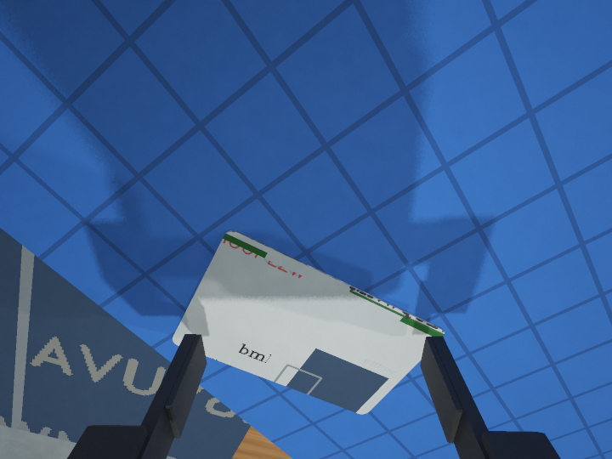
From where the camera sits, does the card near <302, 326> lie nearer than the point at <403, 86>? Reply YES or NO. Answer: NO
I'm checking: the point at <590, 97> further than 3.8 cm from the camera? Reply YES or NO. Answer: YES
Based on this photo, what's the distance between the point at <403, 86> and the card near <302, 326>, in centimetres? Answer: 8.3 cm
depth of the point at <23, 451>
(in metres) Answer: 1.637 m
